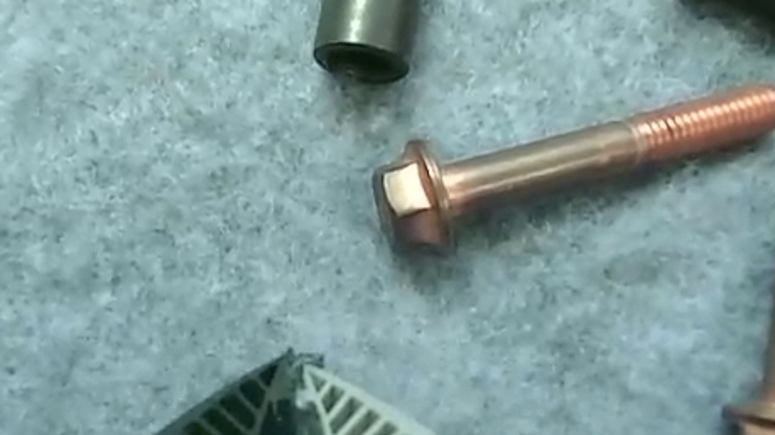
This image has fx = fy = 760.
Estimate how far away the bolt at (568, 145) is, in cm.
13.8
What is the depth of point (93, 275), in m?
0.143
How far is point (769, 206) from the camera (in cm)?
13.9
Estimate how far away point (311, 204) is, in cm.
14.3
